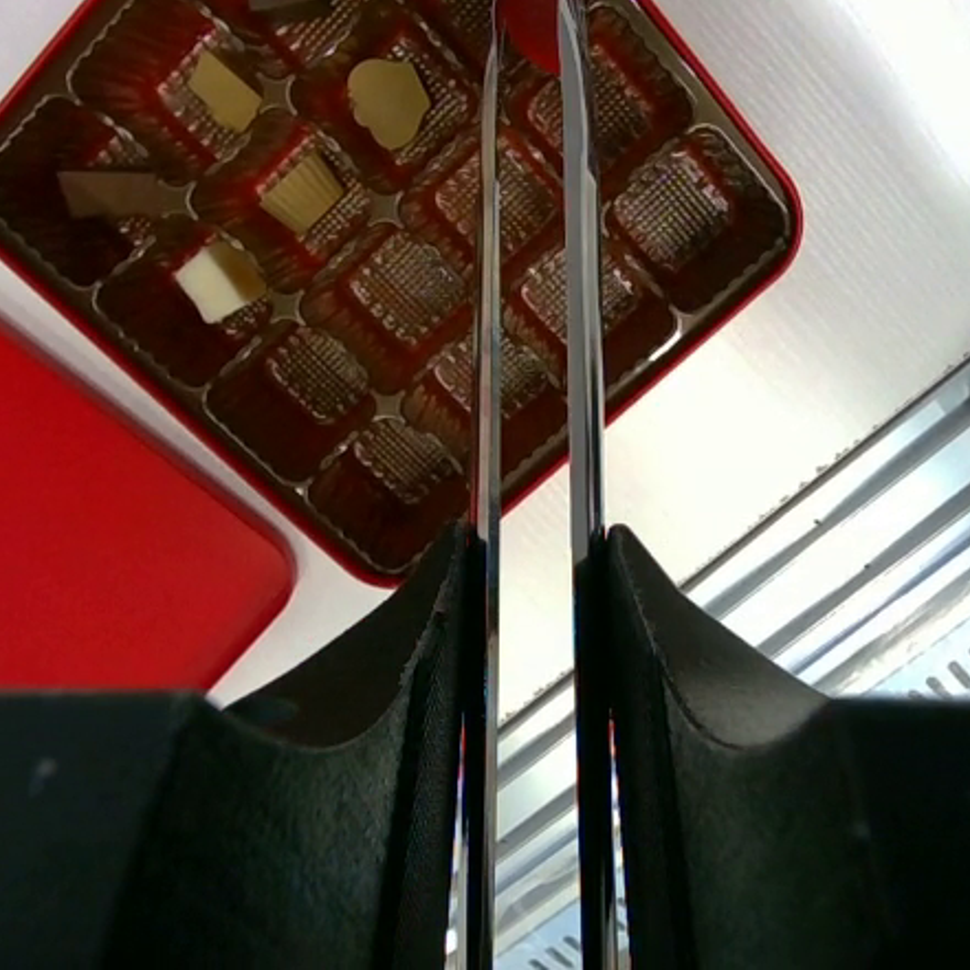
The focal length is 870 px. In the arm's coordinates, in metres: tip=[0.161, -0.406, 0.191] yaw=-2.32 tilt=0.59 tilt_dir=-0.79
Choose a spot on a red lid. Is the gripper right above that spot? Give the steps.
Red lid: pixel (38, 550)
Going straight down, the gripper lands at: (530, 372)
Gap right in the image ≈ -0.195 m
Gap up in the image ≈ -0.075 m
Image right, in the arm's axes = (cos(yaw), sin(yaw)) = (cos(-2.32), sin(-2.32)) = (-0.681, -0.732)
Image up, in the arm's axes = (-sin(yaw), cos(yaw)) = (0.732, -0.681)
Move = gap right × image right + gap up × image up = -0.195 × (-0.681, -0.732) + (-0.075) × (0.732, -0.681) = (0.078, 0.194) m
Target = tip + move = (0.161, -0.406) + (0.078, 0.194) = (0.239, -0.212) m
Distance to move = √(0.078² + 0.194²) = 0.209 m
Lined up (within 0.02 m)? 0.209 ≥ 0.02, so no
